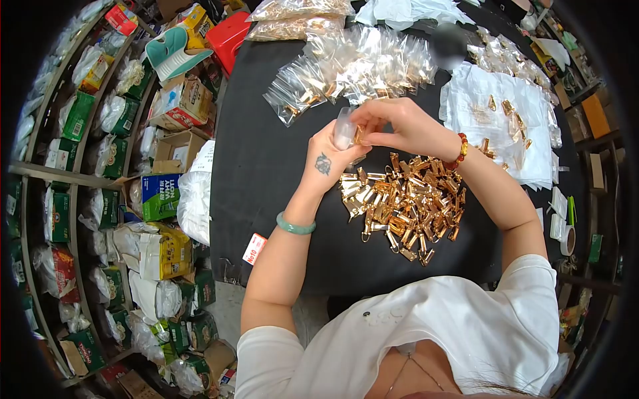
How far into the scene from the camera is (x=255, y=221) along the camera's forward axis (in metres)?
0.35

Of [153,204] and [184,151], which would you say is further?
[184,151]

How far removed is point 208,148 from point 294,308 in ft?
3.16

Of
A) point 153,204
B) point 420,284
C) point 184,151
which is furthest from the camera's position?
point 184,151

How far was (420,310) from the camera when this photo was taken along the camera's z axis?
18.2 cm

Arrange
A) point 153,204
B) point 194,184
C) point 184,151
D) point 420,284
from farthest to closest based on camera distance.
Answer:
point 184,151
point 153,204
point 194,184
point 420,284

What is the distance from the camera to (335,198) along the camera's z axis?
33.6cm

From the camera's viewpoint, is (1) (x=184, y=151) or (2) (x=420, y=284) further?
(1) (x=184, y=151)

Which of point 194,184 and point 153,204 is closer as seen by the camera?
point 194,184

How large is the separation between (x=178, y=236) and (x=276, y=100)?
857 millimetres

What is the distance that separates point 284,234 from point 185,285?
3.043 ft

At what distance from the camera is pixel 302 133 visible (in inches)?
14.15

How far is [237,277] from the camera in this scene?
34.9cm

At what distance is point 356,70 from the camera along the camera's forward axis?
327 millimetres

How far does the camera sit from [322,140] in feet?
0.89

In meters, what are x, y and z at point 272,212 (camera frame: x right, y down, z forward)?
(-0.082, 0.007, 0.351)

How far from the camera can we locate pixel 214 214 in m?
0.36

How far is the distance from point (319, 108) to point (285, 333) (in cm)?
37.8

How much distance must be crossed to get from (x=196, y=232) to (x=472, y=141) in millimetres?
624

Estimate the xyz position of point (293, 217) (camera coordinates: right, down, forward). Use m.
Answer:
(-0.036, 0.013, 0.292)

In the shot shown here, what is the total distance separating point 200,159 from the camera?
1.359ft

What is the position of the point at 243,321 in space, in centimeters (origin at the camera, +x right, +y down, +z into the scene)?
(-10.9, 16.5, 25.1)

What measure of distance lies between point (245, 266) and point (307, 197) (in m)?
0.18
